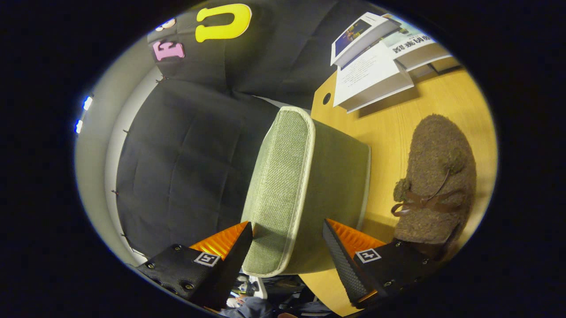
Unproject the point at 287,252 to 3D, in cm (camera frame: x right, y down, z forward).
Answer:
(0.0, 10.9, 13.0)

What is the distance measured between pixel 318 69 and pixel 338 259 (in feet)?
2.419

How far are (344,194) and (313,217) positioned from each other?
62 mm

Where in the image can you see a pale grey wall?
[95, 176]

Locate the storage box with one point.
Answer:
(305,190)

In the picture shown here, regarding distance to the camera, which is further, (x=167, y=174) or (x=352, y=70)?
(x=167, y=174)

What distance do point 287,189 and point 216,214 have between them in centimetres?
89.1

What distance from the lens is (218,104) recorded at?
35.23 inches

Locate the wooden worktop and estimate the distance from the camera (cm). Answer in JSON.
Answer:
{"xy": [393, 127], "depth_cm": 19.4}

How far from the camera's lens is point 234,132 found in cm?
91.7

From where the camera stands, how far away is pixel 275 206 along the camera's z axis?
5.69 inches

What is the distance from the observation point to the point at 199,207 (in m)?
0.800

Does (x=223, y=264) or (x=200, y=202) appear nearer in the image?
(x=223, y=264)

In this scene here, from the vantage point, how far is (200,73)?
27.55 inches

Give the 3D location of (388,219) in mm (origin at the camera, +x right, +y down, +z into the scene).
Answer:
(146, 91, 160)

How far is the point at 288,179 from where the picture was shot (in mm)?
152

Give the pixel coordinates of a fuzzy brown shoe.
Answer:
(437,176)

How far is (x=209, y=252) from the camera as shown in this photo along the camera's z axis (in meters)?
0.072

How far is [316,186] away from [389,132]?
0.175m

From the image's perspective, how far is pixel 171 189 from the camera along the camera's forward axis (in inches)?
29.88
